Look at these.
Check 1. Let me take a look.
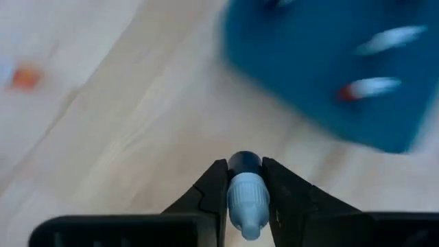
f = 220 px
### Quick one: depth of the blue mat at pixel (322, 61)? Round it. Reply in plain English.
It's roughly 24 centimeters from the lens.

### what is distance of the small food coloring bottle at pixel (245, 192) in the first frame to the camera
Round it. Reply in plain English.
8 centimeters, roughly.

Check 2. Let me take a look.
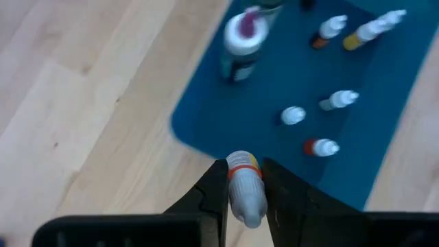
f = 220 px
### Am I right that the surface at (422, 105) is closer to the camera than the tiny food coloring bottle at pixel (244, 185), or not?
no

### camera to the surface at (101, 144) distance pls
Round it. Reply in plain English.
The camera is 25 centimeters from the surface at (101, 144).

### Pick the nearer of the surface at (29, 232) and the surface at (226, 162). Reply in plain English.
The surface at (226, 162) is closer.

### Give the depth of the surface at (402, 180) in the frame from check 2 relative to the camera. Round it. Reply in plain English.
It's roughly 27 centimeters from the lens.

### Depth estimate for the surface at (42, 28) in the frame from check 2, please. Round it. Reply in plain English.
Its depth is about 25 centimeters.

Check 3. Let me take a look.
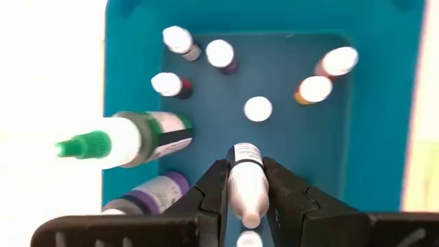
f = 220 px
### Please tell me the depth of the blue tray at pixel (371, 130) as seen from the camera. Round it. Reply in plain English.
I'd say 15 centimeters.

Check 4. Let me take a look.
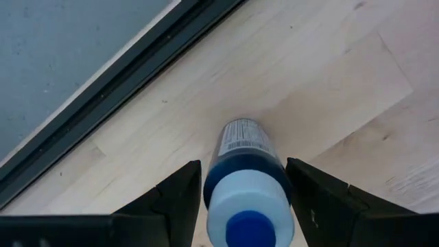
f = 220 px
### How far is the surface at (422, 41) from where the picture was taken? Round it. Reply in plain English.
It's about 13 centimeters away.

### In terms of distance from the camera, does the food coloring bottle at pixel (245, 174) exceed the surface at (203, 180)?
no

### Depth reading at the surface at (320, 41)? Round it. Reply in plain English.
The depth is 14 centimeters.

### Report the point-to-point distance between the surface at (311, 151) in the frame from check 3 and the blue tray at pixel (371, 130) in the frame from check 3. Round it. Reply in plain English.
My estimate is 5 centimeters.

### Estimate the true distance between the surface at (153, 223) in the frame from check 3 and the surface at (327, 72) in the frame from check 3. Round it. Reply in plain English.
Around 15 centimeters, point to point.

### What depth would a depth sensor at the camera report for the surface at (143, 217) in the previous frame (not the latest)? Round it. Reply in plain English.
That's 4 centimeters.

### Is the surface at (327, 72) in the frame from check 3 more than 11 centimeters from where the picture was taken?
yes

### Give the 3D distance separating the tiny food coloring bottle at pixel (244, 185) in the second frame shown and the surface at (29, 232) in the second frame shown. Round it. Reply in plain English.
Around 27 centimeters.

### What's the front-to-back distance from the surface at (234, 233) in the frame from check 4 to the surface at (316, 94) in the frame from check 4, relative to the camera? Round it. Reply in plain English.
My estimate is 8 centimeters.

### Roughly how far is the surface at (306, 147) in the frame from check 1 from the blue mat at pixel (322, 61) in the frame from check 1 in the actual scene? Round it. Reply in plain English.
~9 centimeters

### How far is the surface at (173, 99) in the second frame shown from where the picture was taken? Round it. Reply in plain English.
It's about 26 centimeters away.

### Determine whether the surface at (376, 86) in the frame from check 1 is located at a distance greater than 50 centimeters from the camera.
no

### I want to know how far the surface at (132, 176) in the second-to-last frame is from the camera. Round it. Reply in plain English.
That's 17 centimeters.

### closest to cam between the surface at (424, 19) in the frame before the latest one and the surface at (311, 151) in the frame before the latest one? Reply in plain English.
The surface at (424, 19) in the frame before the latest one, by the look of it.

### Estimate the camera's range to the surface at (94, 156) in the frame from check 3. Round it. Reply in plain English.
I'd estimate 10 centimeters.

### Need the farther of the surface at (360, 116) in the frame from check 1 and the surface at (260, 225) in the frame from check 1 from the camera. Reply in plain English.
I'd go with the surface at (360, 116) in the frame from check 1.

